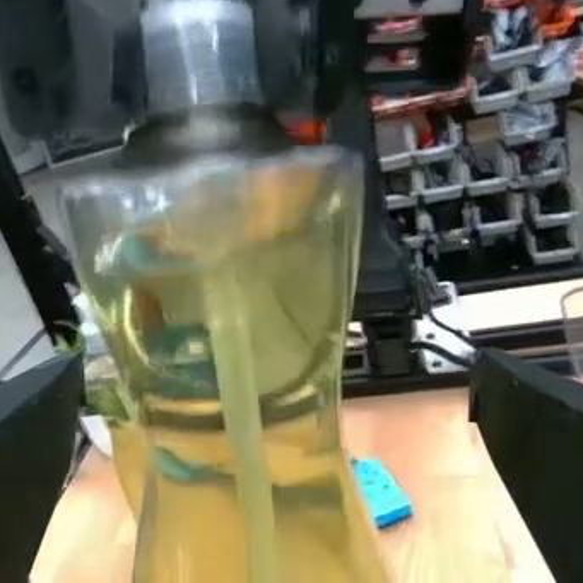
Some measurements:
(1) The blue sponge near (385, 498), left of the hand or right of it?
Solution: That's right.
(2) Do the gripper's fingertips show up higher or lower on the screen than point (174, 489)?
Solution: In the image, the gripper's fingertips appear higher than point (174, 489).
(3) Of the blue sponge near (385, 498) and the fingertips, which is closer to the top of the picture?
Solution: The fingertips are closer to the top edge than the blue sponge near (385, 498).
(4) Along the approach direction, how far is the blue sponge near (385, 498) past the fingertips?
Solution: 26.6 cm from the fingertips.
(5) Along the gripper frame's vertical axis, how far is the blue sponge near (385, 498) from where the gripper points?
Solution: It's 27.5 cm down.
